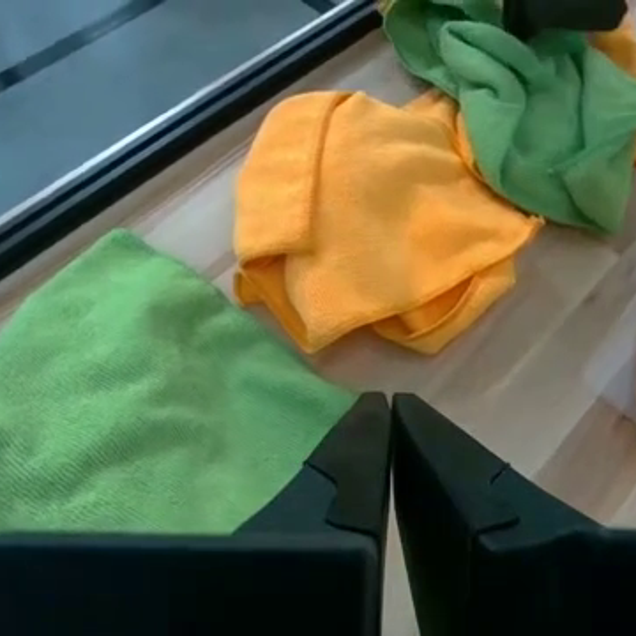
If the green towel seen at [555, 106] is the target, which direction of camera turn would worsen the aim, right or left?
left
After mirroring the image top-to-bottom, is the green towel seen at [555, 106] on the left or right side?
right
